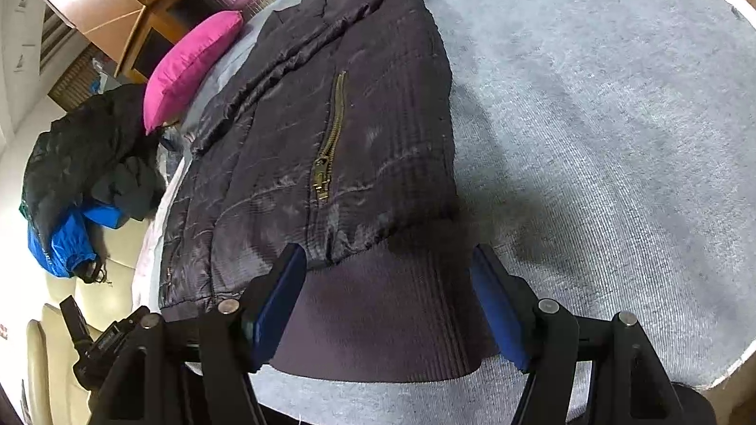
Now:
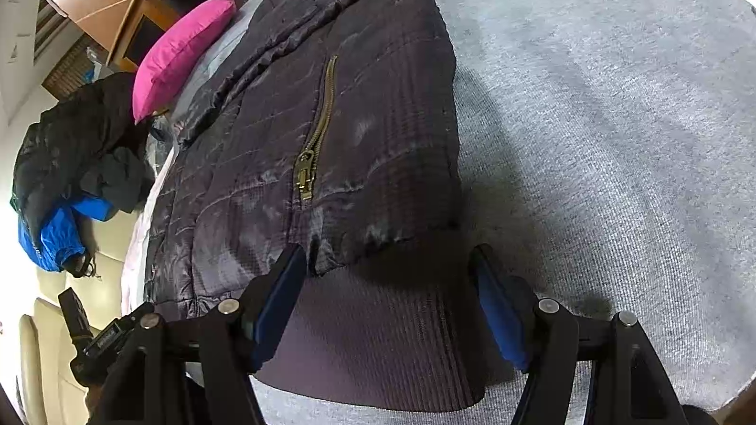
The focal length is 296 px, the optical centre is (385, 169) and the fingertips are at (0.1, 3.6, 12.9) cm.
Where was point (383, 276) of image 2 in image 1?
[390, 259]
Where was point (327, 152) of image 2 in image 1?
[341, 156]
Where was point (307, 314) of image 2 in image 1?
[318, 303]
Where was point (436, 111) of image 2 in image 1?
[434, 119]
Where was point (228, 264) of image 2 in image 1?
[249, 260]
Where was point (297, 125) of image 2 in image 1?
[311, 134]
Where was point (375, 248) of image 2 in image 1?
[384, 235]
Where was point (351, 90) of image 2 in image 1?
[360, 102]
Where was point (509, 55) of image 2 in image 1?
[498, 69]
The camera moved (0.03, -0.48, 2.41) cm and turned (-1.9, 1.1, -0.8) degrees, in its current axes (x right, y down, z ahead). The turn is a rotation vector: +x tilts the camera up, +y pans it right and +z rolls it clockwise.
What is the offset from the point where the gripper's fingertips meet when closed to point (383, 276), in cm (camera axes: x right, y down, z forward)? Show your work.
In image 1: (390, 259)
Lens distortion: small
With the camera's turn undone = (390, 259) rotated by (1.9, -1.1, 0.8) degrees = (383, 248)
Shift in y = 248 - 276 = -28 px
Pixels from centre = 248 - 169 = 79 px
Depth = (focal length · move down - pixels from centre · move ahead) / shift = (296 · (-0.48) - 79 · 2.41) / (-28) = (-142.08 - 190.39) / (-28) = -332.47 / (-28) = 11.9 cm
Right of the camera ≈ -0.1 cm
Down from the camera ≈ 4.5 cm
Offset = (right, down, depth) - fingertips = (-0.1, 4.5, 11.9) - (0.1, 3.6, 12.9) = (-0.2, 0.9, -1.0) cm
Between the fingers? yes
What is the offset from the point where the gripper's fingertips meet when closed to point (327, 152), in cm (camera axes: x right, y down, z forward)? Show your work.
In image 1: (341, 156)
Lens distortion: small
With the camera's turn undone = (341, 156) rotated by (1.9, -1.1, 0.8) degrees = (335, 145)
Shift in x = 335 - 327 = 8 px, too small to triangulate
Depth ≈ 16.5 cm
Right of the camera = (x - centre x) · depth / focal length = (327 - 385) · 16.5 / 296 = -3.2 cm
Down from the camera = (y - centre y) · depth / focal length = (152 - 169) · 16.5 / 296 = -0.9 cm
Offset = (right, down, depth) - fingertips = (-3.2, -0.9, 16.5) - (0.1, 3.6, 12.9) = (-3.3, -4.5, 3.6) cm
Between the fingers? no
